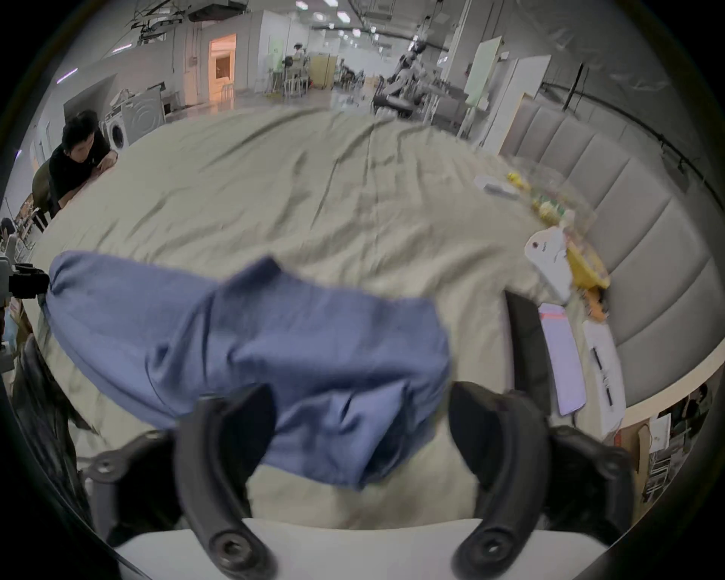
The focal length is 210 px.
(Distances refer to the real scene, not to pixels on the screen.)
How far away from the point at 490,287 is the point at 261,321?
0.269 m

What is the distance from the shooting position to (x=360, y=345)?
0.551ft

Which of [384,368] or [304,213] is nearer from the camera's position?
[384,368]

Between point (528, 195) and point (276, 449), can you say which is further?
point (528, 195)

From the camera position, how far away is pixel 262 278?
19.0 centimetres

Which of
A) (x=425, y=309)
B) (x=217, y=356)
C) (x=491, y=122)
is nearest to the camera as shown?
(x=217, y=356)

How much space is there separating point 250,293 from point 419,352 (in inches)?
6.28

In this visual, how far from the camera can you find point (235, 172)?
29.6cm

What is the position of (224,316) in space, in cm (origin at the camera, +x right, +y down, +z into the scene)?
(-12.1, 2.3, 16.3)

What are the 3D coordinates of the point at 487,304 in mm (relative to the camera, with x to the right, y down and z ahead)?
(152, 17, 233)

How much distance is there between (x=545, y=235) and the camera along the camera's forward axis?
0.960ft

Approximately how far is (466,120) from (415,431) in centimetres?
459.6

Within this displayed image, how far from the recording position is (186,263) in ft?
0.613

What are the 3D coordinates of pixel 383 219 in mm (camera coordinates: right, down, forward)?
(29, -96, 280)

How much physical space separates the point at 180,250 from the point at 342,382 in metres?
0.237

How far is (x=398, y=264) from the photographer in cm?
23.8

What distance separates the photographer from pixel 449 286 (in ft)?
0.773

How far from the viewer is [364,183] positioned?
326 millimetres

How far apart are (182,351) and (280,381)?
0.304ft

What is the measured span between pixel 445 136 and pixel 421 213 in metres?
0.710

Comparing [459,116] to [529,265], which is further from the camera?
[459,116]

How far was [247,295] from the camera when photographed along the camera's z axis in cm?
17.8

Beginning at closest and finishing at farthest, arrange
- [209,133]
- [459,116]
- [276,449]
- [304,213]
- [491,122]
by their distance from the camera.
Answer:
[276,449], [304,213], [209,133], [491,122], [459,116]
